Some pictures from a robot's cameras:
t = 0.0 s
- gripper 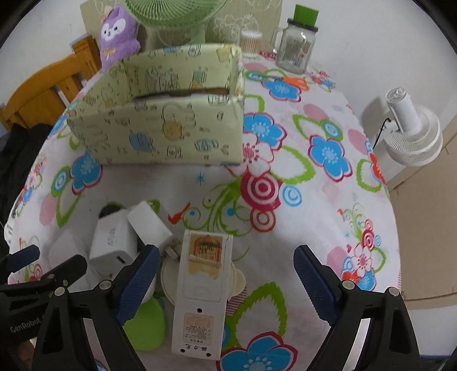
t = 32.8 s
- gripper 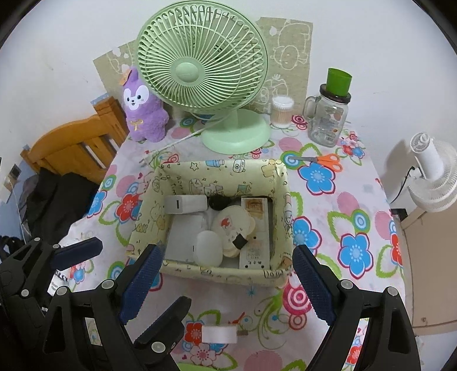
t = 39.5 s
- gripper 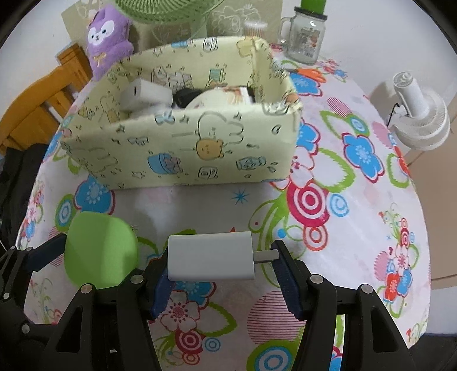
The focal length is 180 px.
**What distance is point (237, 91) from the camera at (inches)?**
~8.5 inches

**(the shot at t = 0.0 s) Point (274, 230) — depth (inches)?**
~7.4 inches

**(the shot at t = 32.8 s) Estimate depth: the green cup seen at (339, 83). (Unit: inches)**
~10.4 inches

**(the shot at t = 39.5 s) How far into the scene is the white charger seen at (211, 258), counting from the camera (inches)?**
~3.3 inches

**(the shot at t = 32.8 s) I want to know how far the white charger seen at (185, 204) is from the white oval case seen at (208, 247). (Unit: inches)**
~2.8 inches

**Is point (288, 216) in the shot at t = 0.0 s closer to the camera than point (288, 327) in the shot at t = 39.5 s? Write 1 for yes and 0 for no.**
0

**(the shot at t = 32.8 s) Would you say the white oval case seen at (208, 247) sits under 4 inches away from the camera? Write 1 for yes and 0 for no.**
0

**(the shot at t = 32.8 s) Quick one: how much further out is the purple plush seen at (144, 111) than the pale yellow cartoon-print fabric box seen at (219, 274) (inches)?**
~9.2 inches

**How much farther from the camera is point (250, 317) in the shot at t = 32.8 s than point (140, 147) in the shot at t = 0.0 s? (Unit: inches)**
1.2 inches

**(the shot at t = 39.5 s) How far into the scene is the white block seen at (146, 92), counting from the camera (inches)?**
~6.9 inches

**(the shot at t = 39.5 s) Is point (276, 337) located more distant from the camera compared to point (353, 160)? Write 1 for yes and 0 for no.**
0

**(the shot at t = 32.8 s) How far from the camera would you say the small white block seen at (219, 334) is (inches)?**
~6.8 inches

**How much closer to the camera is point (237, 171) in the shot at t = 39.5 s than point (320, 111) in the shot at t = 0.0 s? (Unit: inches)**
5.4 inches

